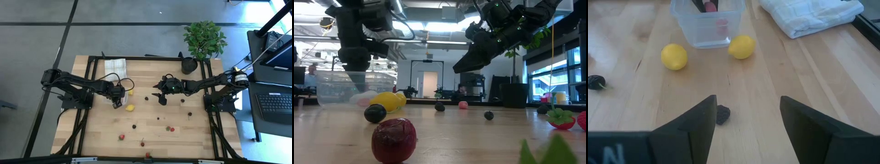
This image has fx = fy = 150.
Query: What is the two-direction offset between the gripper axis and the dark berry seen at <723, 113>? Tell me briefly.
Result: I'd say 26 mm to the left and 59 mm down.
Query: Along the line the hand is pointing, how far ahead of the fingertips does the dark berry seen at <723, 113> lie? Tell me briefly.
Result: Around 83 mm forward.
